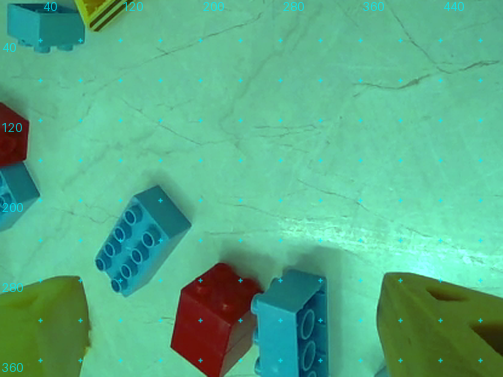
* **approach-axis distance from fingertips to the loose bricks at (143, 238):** 13.4cm
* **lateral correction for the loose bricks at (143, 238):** 4.5cm to the left
